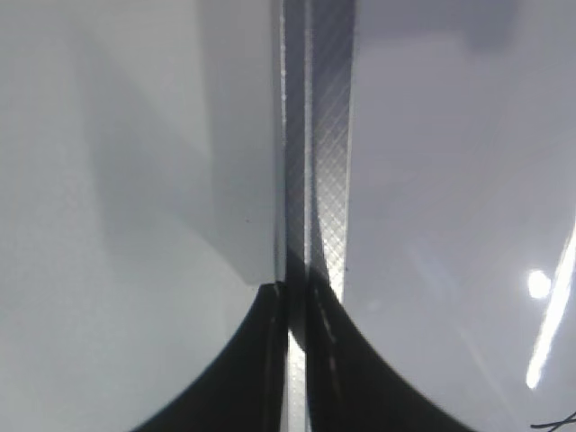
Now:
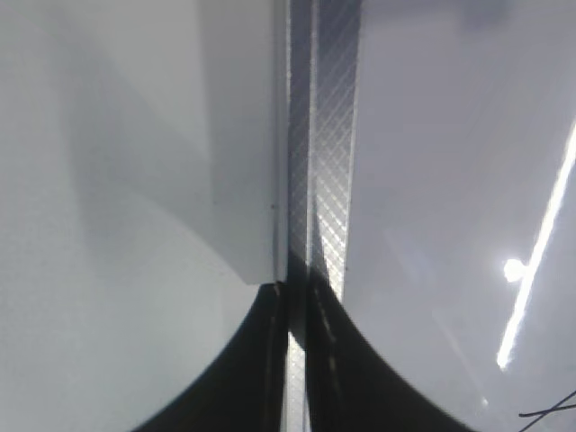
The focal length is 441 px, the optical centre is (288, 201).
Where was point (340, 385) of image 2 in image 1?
on the gripper
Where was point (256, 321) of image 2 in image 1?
on the gripper
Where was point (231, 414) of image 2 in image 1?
on the gripper
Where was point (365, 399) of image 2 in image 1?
on the gripper
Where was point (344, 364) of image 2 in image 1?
on the gripper
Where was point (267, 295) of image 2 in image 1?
on the gripper
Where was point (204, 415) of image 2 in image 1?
on the gripper
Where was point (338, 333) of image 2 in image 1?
on the gripper
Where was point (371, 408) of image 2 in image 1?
on the gripper
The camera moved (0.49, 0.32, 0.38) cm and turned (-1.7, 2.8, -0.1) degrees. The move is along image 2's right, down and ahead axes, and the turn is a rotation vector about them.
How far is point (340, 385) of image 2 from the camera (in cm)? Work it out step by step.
In image 1: it moves with the camera, so can't triangulate
Depth ≈ 7.3 cm
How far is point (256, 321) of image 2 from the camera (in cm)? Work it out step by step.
In image 1: it moves with the camera, so can't triangulate
Depth ≈ 9.5 cm
